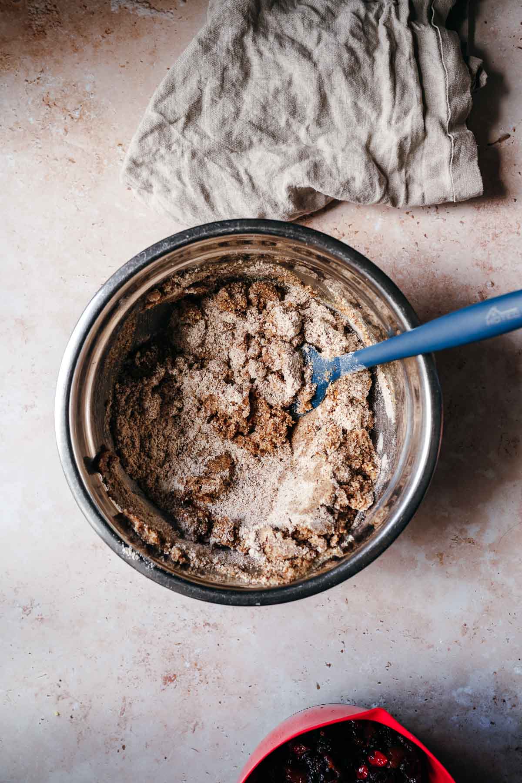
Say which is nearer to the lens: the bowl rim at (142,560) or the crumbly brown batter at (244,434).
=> The bowl rim.
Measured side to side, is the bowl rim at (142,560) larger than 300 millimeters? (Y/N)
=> N.
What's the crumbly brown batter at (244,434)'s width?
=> 192 millimeters.
